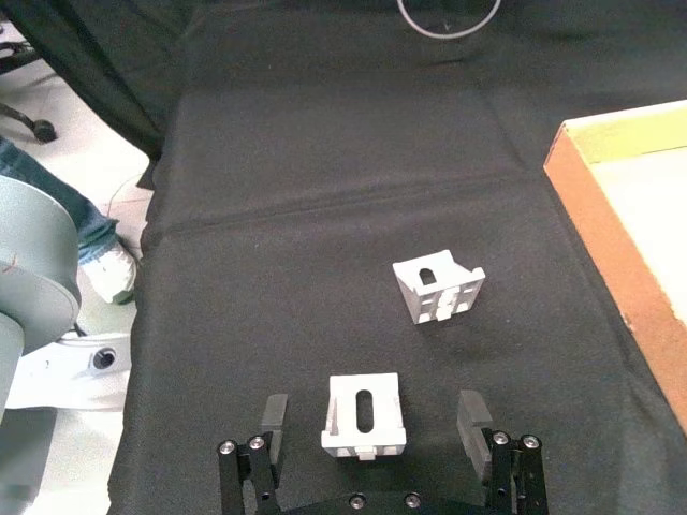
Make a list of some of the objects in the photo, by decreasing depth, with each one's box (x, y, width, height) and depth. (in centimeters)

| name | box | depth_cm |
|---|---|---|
| orange cardboard box | [544, 101, 143, 332] | 28.1 |
| white plastic bracket | [393, 250, 92, 74] | 20.8 |
| white plastic bracket | [321, 373, 85, 87] | 17.6 |

